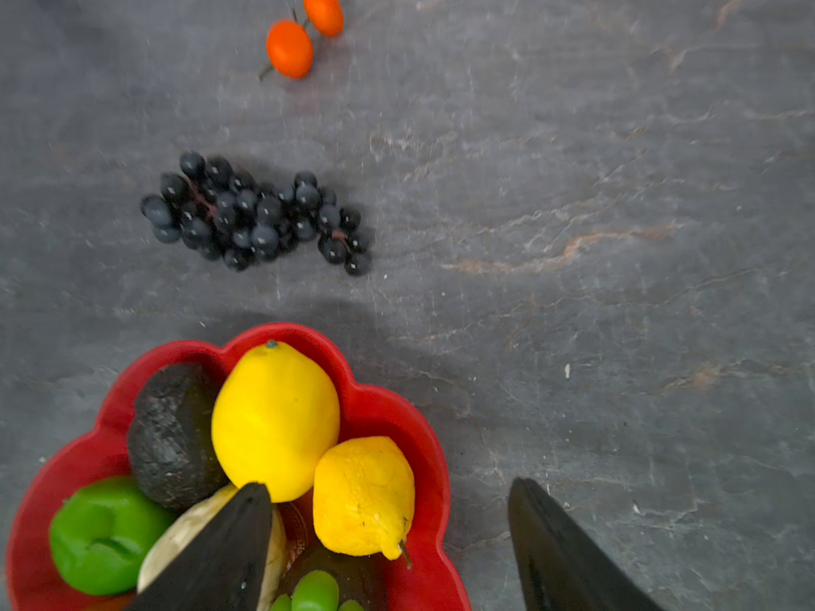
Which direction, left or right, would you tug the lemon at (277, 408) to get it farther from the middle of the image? left
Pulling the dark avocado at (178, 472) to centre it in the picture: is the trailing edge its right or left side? left
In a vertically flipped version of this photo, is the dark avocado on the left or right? left
